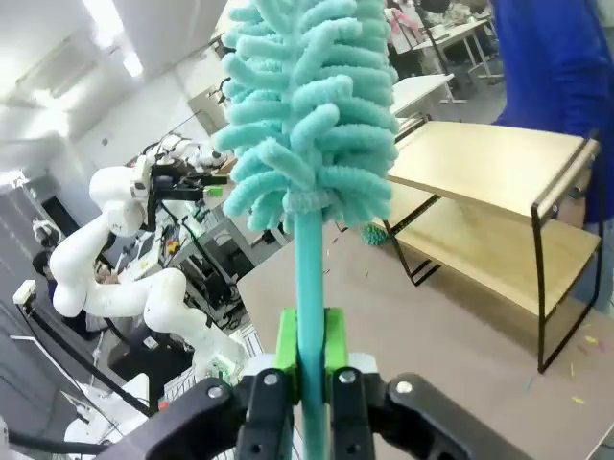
**Is point (142,322) nearer the camera than point (336,243), or is it the reverse?**
That would be point (336,243).

**Which one is closer up, point (60,114) or point (129,149)?**
Point (60,114), I think.

**Tell me the distance between point (129,149) and point (196,277).**
Straight line: 12.1 ft.

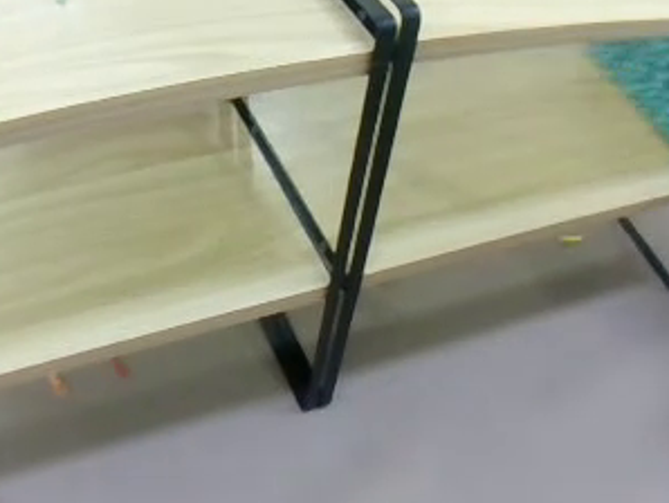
**Is point (299,427) nearer the camera than point (131,21), or is it the reverse?**
That would be point (131,21).

**Which one is closer up, point (7,167) or point (573,436)?**
Point (7,167), I think.

**Tell me the distance between point (573,436) and point (131,21).**
Straight line: 1.6 ft.

